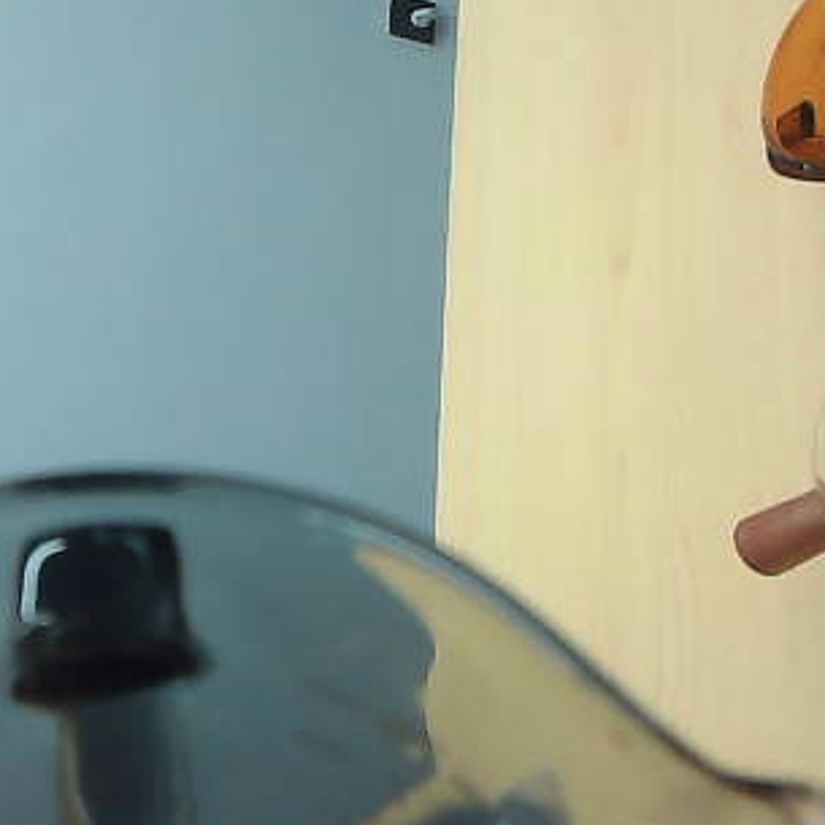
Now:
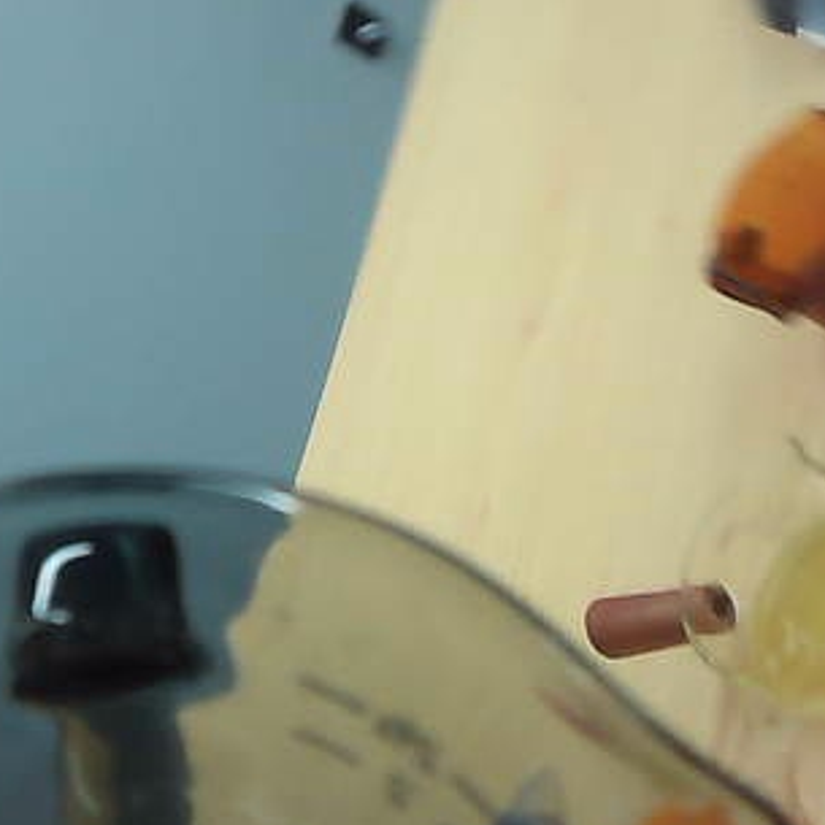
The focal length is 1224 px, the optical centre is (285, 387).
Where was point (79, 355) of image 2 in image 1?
[214, 405]
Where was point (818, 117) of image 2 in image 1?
out of view
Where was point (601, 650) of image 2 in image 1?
[758, 570]
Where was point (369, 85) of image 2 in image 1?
[427, 69]
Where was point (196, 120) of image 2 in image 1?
[268, 151]
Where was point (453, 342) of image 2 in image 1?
[549, 297]
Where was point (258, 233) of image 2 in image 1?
[356, 243]
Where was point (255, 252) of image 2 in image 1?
[358, 262]
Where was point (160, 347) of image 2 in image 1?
[289, 377]
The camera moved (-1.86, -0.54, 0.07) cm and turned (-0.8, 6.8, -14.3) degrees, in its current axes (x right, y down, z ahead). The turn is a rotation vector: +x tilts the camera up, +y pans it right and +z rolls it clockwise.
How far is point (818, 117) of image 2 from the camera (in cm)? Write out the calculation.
Match in image 1: out of view, so can't triangulate
Depth by eye ≈ 36.4 cm
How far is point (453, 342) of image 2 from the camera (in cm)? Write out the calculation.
Match in image 1: (549, 297)
Lens distortion: small
Corrected for the turn = (549, 297) rotated by (0.8, -6.8, 14.3) degrees = (417, 331)
Disparity in x = 417 - 453 = -36 px
Pixels from centre = 417 - 285 = 132 px
Depth = (focal length · move right - pixels from centre · move ahead) / disparity = (1224 · (-1.86) - 132 · 0.07) / (-36) = (-2276.64 - 9.24) / (-36) = -2285.88 / (-36) = 63.5 cm
